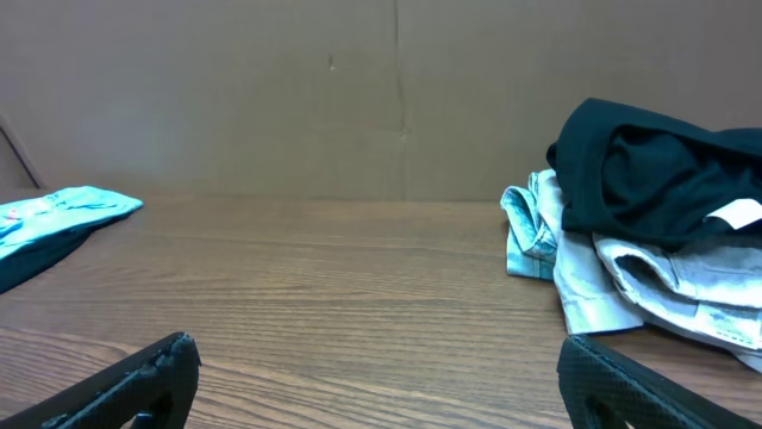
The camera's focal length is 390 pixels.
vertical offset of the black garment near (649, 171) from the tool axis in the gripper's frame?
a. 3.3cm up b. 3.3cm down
b.
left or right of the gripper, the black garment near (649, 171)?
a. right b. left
a.
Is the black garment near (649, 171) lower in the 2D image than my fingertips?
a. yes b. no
b.
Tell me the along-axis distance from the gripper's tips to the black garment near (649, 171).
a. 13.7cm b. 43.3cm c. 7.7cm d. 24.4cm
d.
